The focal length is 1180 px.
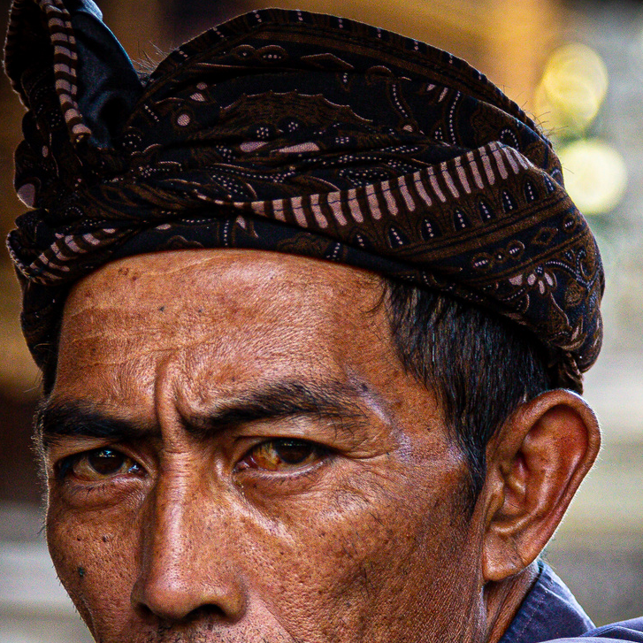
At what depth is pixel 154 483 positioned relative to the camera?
1.39 meters

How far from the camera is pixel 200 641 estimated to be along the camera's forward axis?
1.28 metres

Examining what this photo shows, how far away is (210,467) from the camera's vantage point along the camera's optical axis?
4.46 ft

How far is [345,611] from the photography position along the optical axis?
1344 mm

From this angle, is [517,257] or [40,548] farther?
[40,548]

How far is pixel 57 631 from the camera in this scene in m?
8.02

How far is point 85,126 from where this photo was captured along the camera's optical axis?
143cm

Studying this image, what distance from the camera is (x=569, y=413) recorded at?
153 cm

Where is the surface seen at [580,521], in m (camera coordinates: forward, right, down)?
(7.42, 1.63, 1.26)

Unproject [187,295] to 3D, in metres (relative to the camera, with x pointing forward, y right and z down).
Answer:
(1.39, -0.16, -0.03)

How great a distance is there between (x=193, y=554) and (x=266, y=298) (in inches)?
11.9

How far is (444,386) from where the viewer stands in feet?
4.72

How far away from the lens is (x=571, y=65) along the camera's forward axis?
304 inches

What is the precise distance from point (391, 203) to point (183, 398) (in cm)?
33

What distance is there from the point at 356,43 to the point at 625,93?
9538 mm

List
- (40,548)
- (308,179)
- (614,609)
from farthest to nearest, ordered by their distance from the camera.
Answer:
(40,548)
(614,609)
(308,179)

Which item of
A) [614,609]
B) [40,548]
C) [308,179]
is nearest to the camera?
[308,179]

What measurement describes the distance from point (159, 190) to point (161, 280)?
4.2 inches

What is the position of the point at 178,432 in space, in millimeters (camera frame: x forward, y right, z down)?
(1356, -165, 128)

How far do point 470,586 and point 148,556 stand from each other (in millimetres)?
409

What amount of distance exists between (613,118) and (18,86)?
8596mm

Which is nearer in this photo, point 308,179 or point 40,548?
point 308,179

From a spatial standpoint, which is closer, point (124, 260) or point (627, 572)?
point (124, 260)
